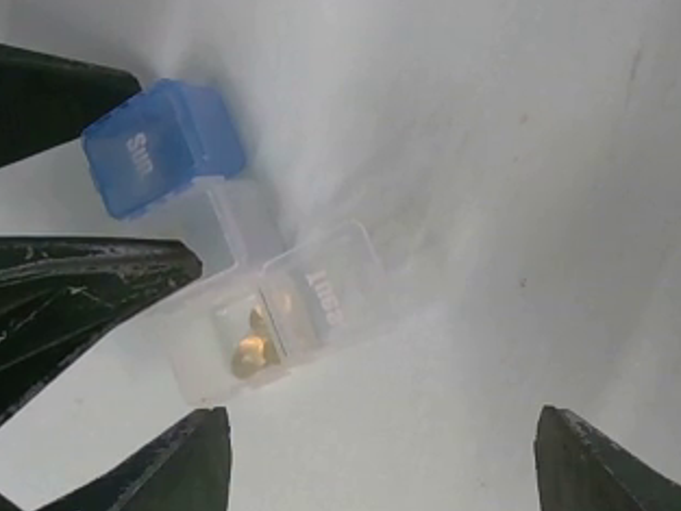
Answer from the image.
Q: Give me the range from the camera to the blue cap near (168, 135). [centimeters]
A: Around 22.5 centimeters.
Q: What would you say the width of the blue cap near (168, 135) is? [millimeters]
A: roughly 28 millimeters
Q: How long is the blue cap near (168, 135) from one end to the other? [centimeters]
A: It comes to about 4.1 centimeters.
